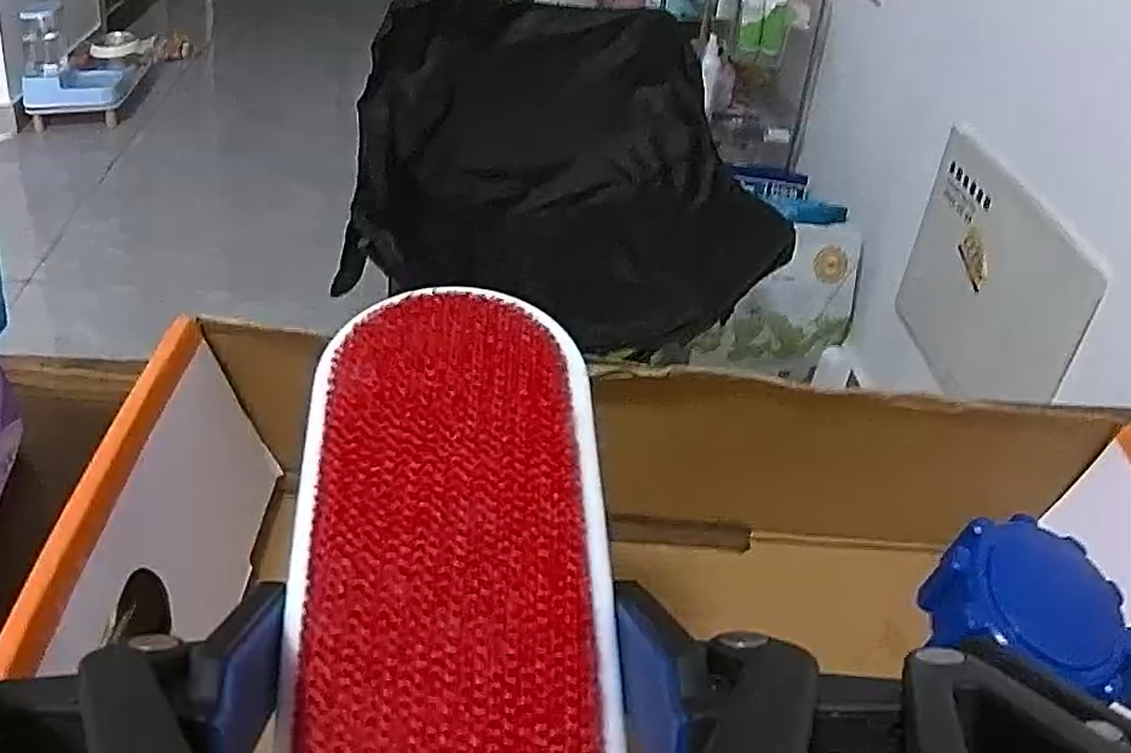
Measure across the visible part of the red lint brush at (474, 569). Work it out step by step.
Physical size ≈ 4.9 cm
Edges: (290, 569), (608, 569)
Apparent size = 608 - 290 = 318 px
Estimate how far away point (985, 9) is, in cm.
105.1
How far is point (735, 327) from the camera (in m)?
1.459
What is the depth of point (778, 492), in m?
0.290
